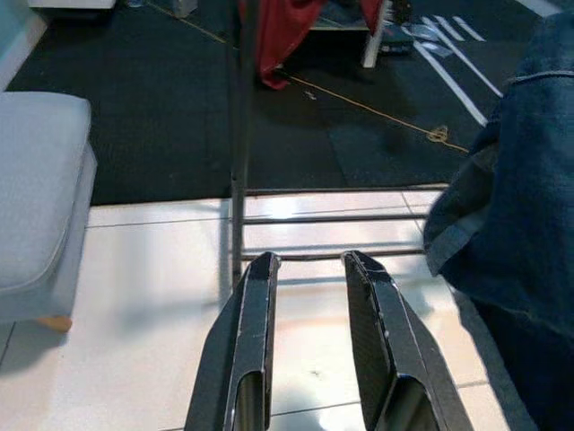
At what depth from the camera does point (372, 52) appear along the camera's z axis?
169.4cm

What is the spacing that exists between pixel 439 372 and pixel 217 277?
2.974 ft

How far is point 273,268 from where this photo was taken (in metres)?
0.094

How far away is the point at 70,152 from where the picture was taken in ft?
2.445

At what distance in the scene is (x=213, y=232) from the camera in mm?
1036

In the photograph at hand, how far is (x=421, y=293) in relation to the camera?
97.1 cm

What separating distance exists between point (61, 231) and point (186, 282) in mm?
343

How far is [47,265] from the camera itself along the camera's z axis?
591mm

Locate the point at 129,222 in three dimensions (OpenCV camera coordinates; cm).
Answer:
(-45.6, 2.0, 103.1)

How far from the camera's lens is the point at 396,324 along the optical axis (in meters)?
0.076

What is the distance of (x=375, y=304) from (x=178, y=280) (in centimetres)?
90.5

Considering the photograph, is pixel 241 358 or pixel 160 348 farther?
pixel 160 348

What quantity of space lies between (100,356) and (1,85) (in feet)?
3.842

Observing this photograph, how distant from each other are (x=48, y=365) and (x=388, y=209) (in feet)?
3.238

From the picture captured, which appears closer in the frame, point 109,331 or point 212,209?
point 109,331

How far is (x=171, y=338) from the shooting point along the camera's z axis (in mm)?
828

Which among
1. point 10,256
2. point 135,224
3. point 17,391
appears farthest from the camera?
point 135,224

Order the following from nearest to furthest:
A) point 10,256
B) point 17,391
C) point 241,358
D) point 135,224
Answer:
1. point 241,358
2. point 10,256
3. point 17,391
4. point 135,224

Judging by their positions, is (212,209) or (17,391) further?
(212,209)

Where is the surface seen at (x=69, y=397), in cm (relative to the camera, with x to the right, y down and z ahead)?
(-44.8, 36.8, 73.5)

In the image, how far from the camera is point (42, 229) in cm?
60.5

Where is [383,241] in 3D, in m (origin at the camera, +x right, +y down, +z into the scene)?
(0.274, 0.077, 1.086)

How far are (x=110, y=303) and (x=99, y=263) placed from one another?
0.125m
